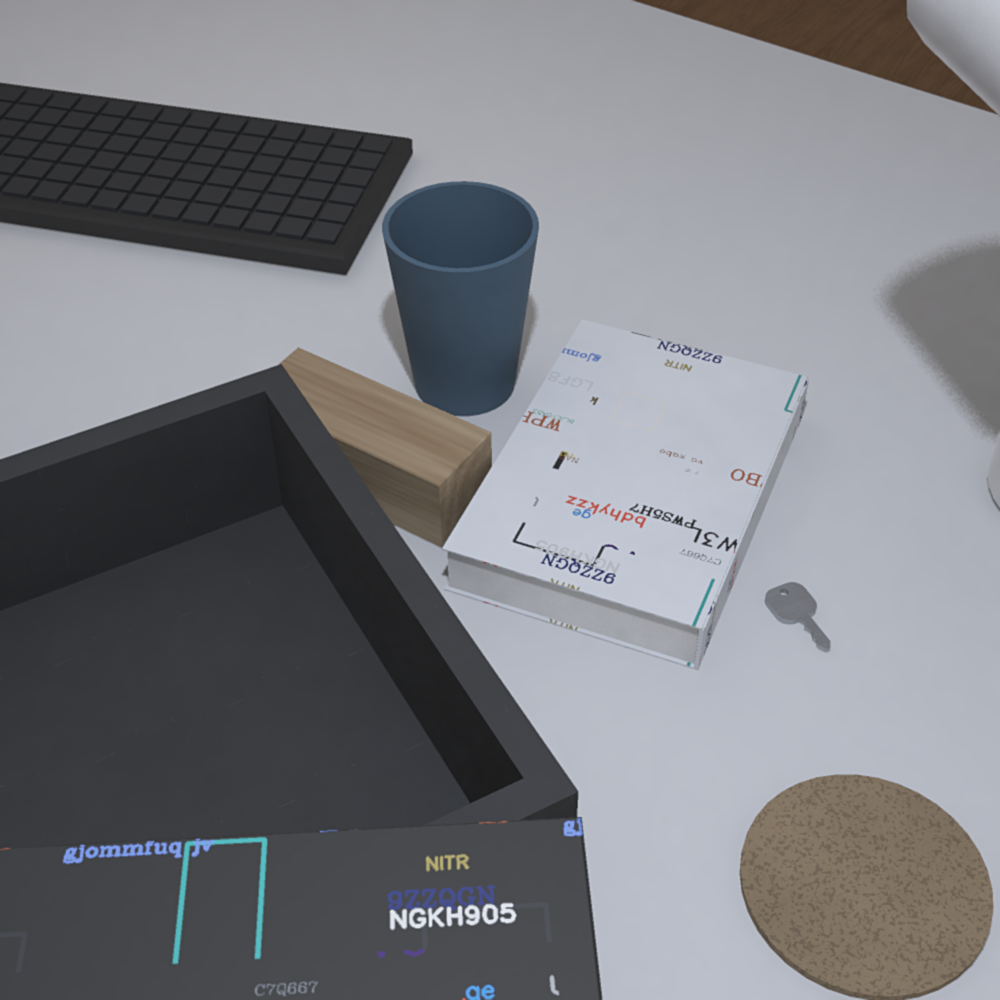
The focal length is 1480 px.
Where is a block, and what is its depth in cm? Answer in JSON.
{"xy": [398, 445], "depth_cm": 67.7}
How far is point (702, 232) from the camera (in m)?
0.86
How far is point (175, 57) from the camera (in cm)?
101.3
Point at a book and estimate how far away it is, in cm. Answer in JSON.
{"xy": [629, 492], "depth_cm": 67.4}
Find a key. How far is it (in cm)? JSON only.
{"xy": [796, 610], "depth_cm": 65.6}
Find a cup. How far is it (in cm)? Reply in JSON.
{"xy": [462, 304], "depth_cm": 69.1}
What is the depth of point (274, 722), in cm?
61.5
